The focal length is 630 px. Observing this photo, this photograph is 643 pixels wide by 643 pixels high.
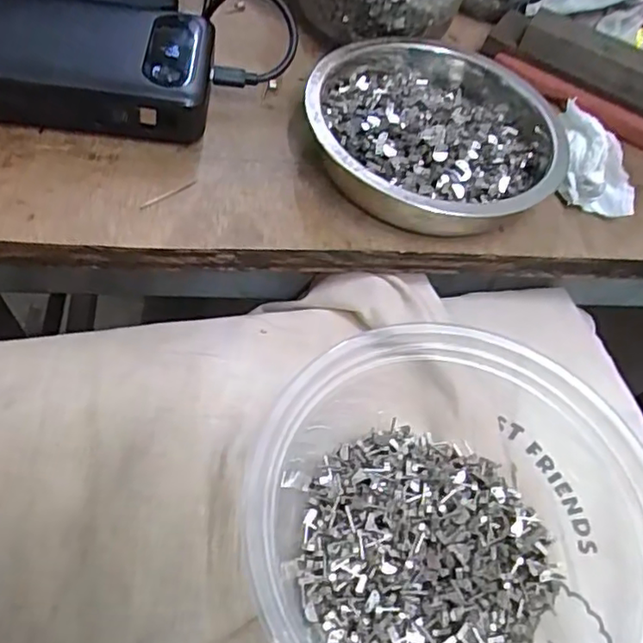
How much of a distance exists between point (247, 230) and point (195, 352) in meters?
0.056

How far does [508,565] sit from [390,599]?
0.149 ft

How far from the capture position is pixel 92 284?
0.289 metres

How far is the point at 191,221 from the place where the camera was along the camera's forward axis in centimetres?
26.8

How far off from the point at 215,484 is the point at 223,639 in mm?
51

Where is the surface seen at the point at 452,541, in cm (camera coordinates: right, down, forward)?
(4.7, 7.8, 22.4)

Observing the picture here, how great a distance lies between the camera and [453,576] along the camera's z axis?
219 mm

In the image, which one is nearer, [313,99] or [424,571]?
[424,571]

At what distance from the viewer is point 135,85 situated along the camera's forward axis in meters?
0.272

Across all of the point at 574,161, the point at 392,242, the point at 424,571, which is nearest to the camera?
the point at 424,571

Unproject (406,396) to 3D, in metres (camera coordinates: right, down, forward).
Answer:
(0.035, 0.031, 0.259)

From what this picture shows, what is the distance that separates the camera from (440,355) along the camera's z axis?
226 mm

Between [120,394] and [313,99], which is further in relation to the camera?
[313,99]

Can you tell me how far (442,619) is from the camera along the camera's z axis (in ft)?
0.708

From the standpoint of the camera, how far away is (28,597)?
0.653 feet

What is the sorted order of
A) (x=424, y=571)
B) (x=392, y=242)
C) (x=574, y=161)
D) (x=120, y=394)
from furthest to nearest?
1. (x=574, y=161)
2. (x=392, y=242)
3. (x=120, y=394)
4. (x=424, y=571)

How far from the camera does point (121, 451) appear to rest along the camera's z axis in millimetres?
233

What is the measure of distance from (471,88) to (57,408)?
0.255 meters

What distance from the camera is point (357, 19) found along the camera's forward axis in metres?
0.319

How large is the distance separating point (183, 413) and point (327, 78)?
17.1 cm

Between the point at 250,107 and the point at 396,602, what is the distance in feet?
0.776

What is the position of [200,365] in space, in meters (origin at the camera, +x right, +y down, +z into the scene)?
(-0.050, 0.018, 0.260)

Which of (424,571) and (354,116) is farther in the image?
(354,116)
